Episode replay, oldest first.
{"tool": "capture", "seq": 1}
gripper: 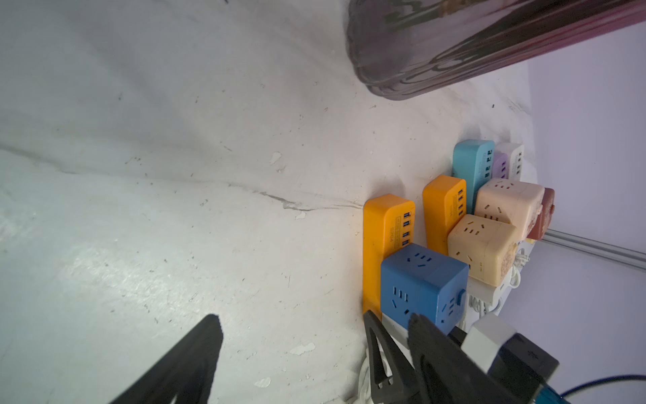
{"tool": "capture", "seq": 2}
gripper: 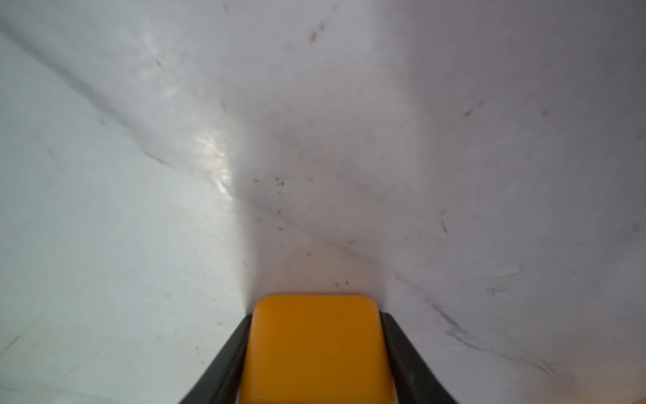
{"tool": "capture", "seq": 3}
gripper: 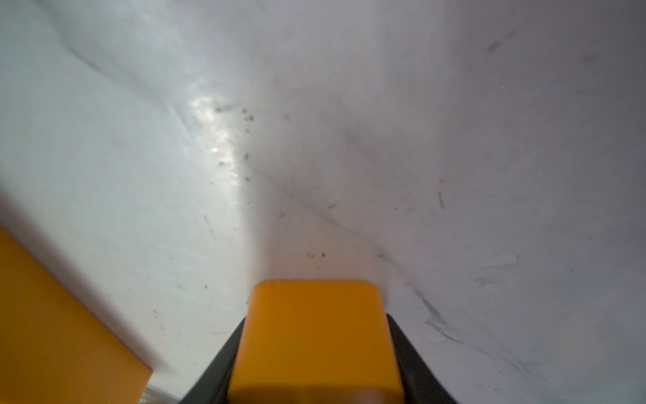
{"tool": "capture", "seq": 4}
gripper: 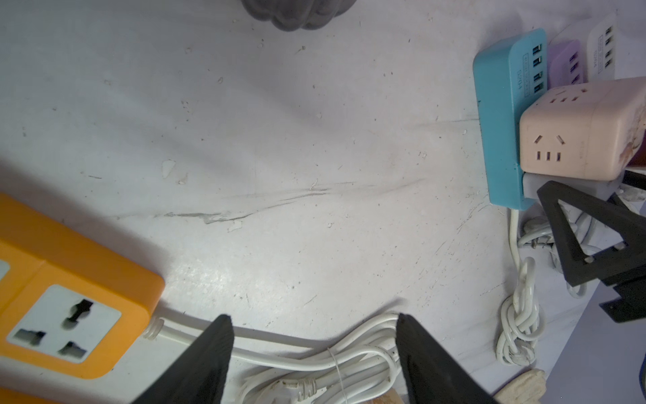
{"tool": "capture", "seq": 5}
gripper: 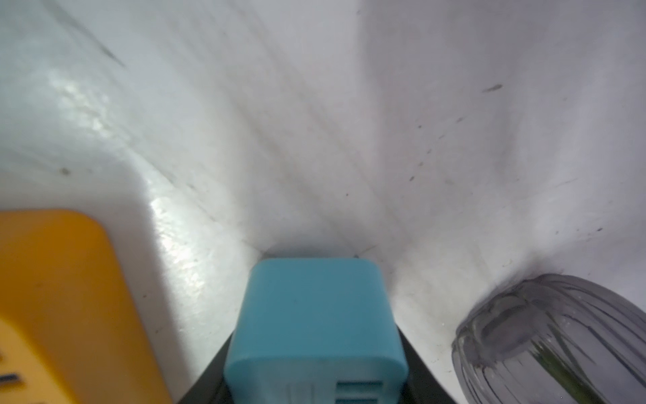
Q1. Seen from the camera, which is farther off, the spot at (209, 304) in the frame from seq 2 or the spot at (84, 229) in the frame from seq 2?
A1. I'd go with the spot at (209, 304) in the frame from seq 2.

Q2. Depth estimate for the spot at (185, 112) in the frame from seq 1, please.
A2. Roughly 14.3 centimeters.

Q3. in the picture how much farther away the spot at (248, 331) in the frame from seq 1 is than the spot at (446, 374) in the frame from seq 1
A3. Something like 12.8 centimeters.

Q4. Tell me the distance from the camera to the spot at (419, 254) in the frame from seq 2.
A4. Looks like 7.8 centimeters.

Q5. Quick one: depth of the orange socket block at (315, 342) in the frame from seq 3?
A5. That's 6.7 centimeters.

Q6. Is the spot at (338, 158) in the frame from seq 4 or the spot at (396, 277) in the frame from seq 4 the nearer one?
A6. Should be the spot at (338, 158) in the frame from seq 4.

